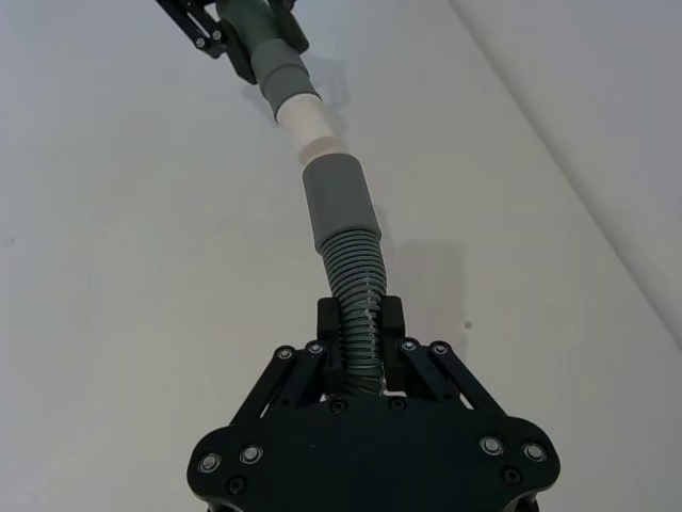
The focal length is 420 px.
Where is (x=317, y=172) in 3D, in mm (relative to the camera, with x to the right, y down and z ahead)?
(-12, -38, 191)

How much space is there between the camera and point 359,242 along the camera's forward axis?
176mm

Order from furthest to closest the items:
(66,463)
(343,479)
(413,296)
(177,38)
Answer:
(177,38)
(413,296)
(66,463)
(343,479)

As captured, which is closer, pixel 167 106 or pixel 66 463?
pixel 66 463

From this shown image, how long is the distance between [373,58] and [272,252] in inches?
9.50

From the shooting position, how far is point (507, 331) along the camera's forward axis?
0.295m

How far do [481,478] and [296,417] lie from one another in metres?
0.049

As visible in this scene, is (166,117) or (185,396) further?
(166,117)

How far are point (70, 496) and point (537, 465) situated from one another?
0.821 ft

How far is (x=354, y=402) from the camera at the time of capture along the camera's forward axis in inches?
4.72

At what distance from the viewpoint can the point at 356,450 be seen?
10.3 centimetres

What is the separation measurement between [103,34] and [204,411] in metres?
0.362

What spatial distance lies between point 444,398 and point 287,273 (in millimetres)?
186

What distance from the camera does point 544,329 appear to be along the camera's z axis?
0.978 feet

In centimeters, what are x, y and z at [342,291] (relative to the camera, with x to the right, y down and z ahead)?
(0.0, 1.5, 17.1)

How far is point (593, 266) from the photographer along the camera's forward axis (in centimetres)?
32.8

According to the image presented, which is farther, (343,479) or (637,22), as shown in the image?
(637,22)

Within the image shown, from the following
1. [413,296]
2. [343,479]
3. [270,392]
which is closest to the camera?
[343,479]

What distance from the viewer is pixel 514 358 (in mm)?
286

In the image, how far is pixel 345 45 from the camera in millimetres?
424

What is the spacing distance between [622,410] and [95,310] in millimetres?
356

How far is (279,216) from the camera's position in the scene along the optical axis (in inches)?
12.61

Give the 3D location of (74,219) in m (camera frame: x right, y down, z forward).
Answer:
(-0.198, -0.027, 0.305)
